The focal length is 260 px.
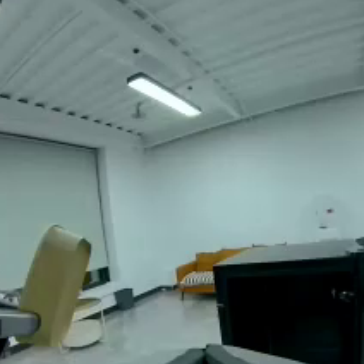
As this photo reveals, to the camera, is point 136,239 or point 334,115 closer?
point 334,115

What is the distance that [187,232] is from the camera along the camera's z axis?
4.35 meters

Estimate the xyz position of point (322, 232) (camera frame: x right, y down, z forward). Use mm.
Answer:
(1847, 640, 3079)

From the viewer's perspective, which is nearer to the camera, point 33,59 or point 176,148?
point 33,59

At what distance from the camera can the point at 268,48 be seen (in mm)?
2694

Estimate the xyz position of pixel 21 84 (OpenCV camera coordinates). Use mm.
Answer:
(-1832, -1137, 2739)

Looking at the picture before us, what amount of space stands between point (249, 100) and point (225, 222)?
1.96 meters

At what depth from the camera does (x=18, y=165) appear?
3.24 metres

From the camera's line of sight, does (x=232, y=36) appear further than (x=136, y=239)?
No

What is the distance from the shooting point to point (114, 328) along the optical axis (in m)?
2.96

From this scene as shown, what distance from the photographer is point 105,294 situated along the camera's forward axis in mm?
3628

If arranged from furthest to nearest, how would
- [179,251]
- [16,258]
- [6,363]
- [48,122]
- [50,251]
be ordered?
1. [179,251]
2. [48,122]
3. [16,258]
4. [6,363]
5. [50,251]

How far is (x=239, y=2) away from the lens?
2.02 m

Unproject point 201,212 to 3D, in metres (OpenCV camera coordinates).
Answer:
(0.322, 0.493, 4.253)

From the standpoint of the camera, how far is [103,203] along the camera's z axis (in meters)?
4.25

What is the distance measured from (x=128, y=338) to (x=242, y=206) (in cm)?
246.8

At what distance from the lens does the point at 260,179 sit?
150.07 inches

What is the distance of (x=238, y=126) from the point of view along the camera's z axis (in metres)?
4.12

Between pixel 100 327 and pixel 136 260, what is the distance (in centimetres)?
171.4

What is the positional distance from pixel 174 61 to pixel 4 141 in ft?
7.82

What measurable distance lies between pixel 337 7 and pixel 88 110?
3.31 m

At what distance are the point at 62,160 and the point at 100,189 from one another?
79.3 cm

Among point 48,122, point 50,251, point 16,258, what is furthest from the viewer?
point 48,122
